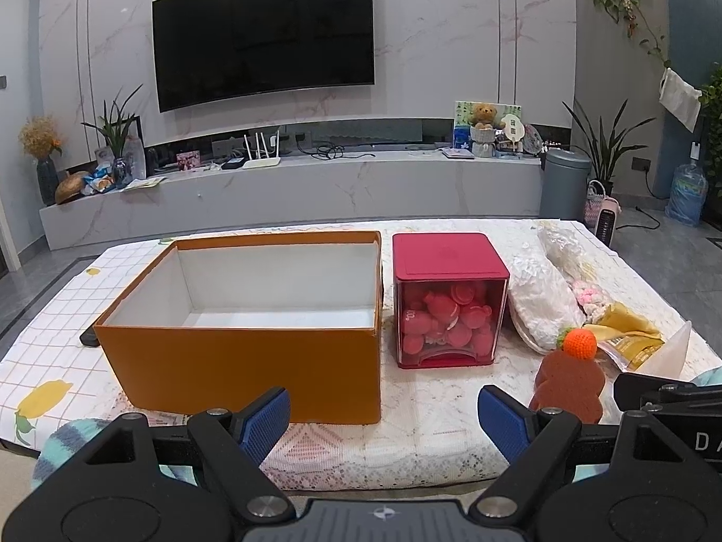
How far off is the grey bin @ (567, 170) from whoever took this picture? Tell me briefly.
Maybe 163.6 centimetres.
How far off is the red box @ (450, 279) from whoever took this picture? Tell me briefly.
Maybe 37.5 centimetres.
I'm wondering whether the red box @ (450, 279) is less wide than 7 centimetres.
No.
